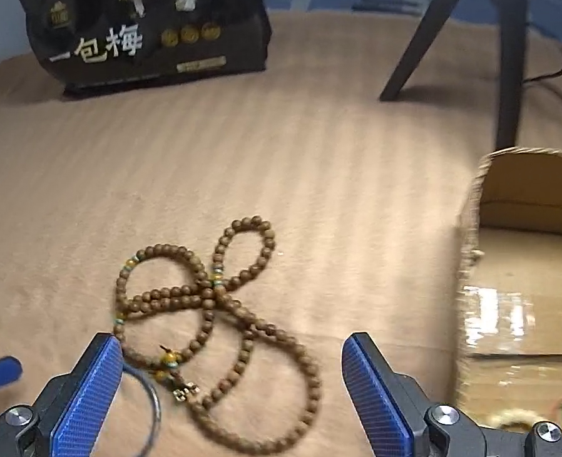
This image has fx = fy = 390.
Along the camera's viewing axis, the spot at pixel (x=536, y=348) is 6.5 in out.
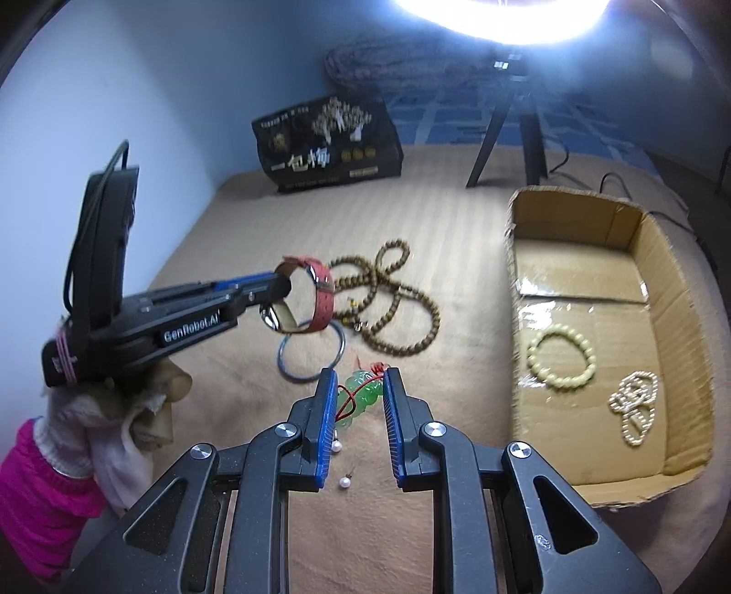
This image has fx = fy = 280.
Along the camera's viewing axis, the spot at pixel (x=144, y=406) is 4.7 in out.
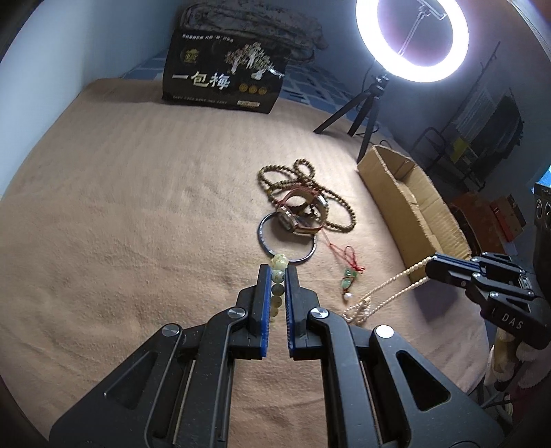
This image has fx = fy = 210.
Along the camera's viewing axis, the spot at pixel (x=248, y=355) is 2.6 in out.
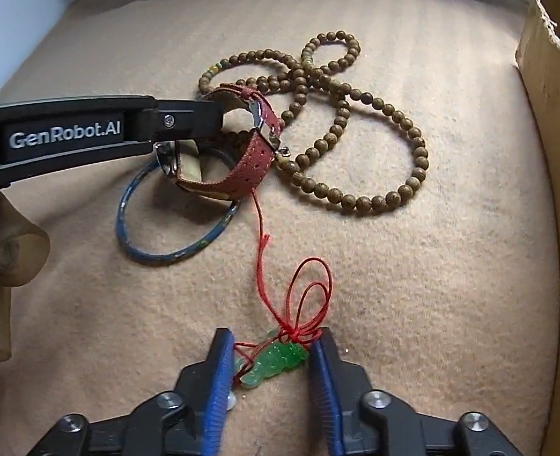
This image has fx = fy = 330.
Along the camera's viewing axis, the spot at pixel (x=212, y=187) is 5.5 in out.
